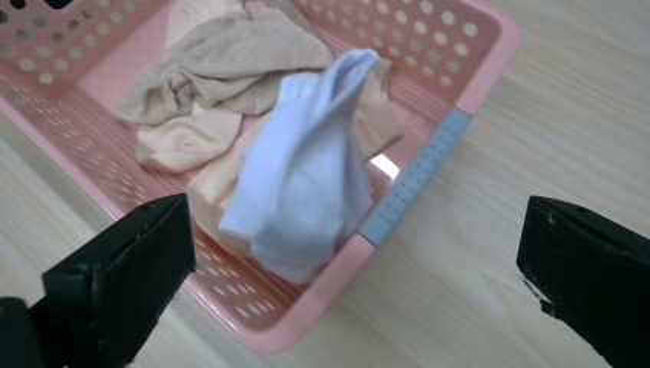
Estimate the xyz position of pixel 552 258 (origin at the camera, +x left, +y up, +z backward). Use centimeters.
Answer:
(-5.2, -1.7, -7.5)

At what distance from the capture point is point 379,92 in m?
0.25

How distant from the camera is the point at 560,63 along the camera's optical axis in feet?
0.86

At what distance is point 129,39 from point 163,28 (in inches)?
1.22

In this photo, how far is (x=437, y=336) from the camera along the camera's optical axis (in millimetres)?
205

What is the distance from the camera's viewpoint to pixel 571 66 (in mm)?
260

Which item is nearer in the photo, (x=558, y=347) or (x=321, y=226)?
(x=321, y=226)

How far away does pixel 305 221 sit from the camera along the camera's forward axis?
15.1 cm

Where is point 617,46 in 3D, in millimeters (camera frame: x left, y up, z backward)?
(-232, 108, -263)

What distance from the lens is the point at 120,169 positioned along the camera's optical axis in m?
0.23

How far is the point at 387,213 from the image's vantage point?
0.15m

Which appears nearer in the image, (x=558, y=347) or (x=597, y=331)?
(x=597, y=331)

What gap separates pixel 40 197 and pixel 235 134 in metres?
0.16

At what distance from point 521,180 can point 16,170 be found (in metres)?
0.38

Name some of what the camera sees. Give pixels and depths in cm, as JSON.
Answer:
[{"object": "grey handle", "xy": [413, 184], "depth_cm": 15.1}, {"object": "white sock", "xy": [307, 190], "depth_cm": 15.1}]

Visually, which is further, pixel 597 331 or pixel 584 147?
pixel 584 147

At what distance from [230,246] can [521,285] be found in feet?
0.62

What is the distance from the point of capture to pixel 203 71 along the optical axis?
0.25 meters
